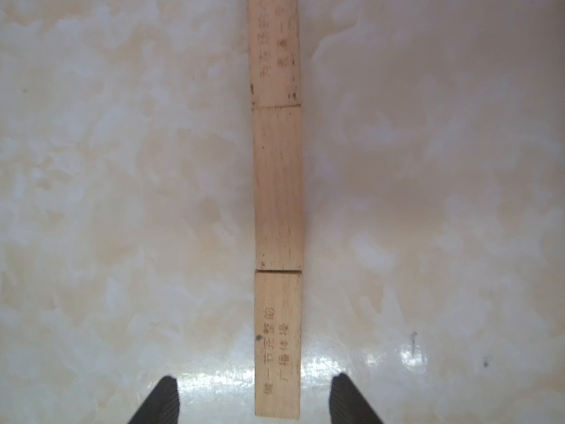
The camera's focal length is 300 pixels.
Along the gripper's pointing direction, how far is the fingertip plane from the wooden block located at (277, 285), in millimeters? Around 62 mm forward.
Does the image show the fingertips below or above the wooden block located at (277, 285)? The fingertips appear below the wooden block located at (277, 285) in the image.
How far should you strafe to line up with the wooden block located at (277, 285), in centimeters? Should be 1.4 cm right.
